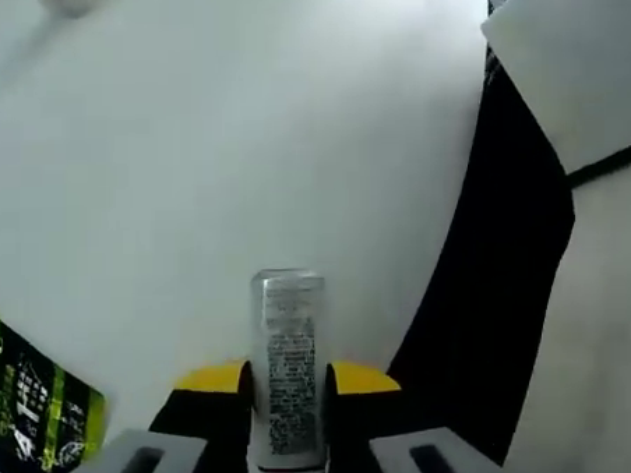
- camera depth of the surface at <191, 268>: 14.1 cm
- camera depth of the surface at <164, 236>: 14.2 cm
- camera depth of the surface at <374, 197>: 18.6 cm
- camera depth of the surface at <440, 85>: 26.0 cm
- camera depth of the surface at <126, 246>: 13.4 cm
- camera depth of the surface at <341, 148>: 19.4 cm
